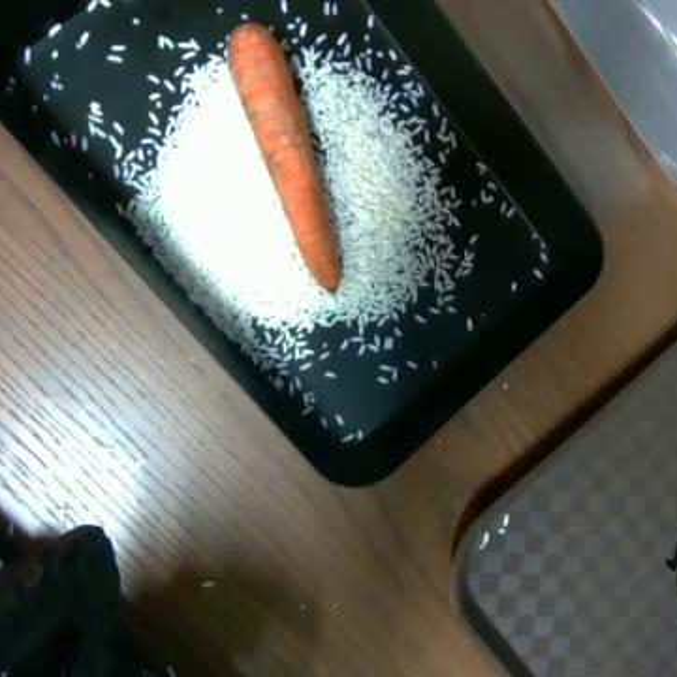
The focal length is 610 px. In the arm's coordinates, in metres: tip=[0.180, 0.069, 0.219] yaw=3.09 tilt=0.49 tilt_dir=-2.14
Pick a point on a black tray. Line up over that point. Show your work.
Black tray: pixel (542, 241)
Going straight down, the gripper lands at: (277, 389)
Gap right in the image: about 0.146 m
Gap up in the image: about 0.082 m
Image right, in the arm's axes = (cos(yaw), sin(yaw)) = (cos(3.09), sin(3.09)) = (-0.999, 0.052)
Image up, in the arm's axes = (-sin(yaw), cos(yaw)) = (-0.052, -0.999)
Move = gap right * image right + gap up * image up = 0.146 * (-0.999, 0.052) + 0.082 * (-0.052, -0.999) = (-0.150, -0.074) m
New position = tip + move = (0.180, 0.069) + (-0.150, -0.074) = (0.030, -0.005) m
Distance to move = sqrt((-0.150)^2 + (-0.074)^2) = 0.167 m
Lined up already (within 0.02 m)? 0.167 >= 0.02, so no
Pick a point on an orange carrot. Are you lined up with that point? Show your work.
Orange carrot: pixel (262, 76)
Going straight down, the gripper lands at: (277, 389)
Gap right in the image: about -0.010 m
Gap up in the image: about 0.149 m
Image right, in the arm's axes = (cos(yaw), sin(yaw)) = (cos(3.09), sin(3.09)) = (-0.999, 0.052)
Image up, in the arm's axes = (-sin(yaw), cos(yaw)) = (-0.052, -0.999)
Move = gap right * image right + gap up * image up = -0.010 * (-0.999, 0.052) + 0.149 * (-0.052, -0.999) = (0.002, -0.149) m
New position = tip + move = (0.180, 0.069) + (0.002, -0.149) = (0.182, -0.080) m
Distance to move = sqrt(0.002^2 + (-0.149)^2) = 0.149 m
Lined up (within 0.02 m)? 0.149 >= 0.02, so no
